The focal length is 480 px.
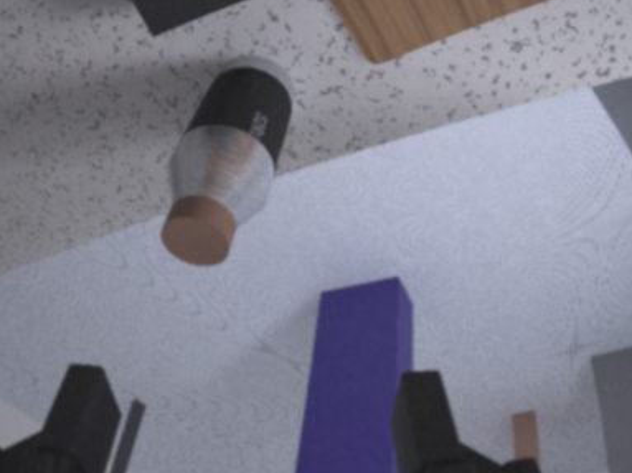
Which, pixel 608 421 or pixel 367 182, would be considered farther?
pixel 608 421

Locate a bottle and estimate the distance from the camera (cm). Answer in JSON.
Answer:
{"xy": [226, 159], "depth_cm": 20.0}

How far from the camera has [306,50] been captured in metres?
0.25

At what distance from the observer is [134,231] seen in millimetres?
1662

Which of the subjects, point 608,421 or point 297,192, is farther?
point 608,421

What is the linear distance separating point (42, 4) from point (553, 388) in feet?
8.48

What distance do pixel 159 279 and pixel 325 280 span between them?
2.228 ft

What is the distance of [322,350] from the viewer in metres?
1.60

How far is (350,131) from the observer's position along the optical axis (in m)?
0.29

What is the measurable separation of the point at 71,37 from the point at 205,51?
0.293ft

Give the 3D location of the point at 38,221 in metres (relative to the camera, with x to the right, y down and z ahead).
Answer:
(-0.254, -0.014, 0.389)

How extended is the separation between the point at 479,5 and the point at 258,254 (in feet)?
4.91

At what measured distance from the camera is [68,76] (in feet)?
0.91

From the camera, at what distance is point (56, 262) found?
6.163ft

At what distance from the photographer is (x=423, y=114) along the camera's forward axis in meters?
0.28

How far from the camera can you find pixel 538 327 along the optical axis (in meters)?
1.82

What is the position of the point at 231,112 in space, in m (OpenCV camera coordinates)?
(-0.039, -0.058, 0.217)

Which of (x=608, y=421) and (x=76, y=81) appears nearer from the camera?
(x=76, y=81)
